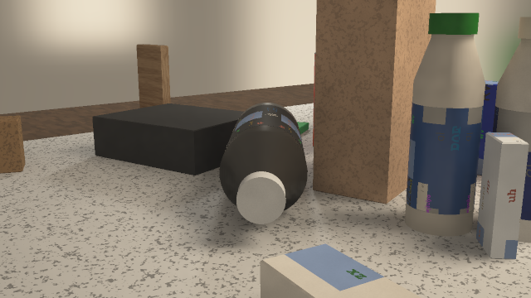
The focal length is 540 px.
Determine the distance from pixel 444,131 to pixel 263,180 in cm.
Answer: 11.9 centimetres
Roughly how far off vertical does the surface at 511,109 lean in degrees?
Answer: 1 degree
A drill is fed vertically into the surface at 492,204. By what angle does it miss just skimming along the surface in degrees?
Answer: 1 degree
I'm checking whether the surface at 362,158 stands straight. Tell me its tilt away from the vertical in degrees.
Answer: 0 degrees
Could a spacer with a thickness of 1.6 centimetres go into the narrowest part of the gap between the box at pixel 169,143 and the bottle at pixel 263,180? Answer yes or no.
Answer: no
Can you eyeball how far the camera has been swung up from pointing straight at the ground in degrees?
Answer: 77 degrees
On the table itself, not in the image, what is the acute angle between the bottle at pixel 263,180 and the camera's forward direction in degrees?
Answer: 1 degree
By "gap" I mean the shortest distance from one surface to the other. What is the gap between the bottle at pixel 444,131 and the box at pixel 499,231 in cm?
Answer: 0.9 centimetres
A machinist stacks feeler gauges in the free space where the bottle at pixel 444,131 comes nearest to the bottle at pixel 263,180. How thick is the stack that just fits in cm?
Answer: 6.9 centimetres
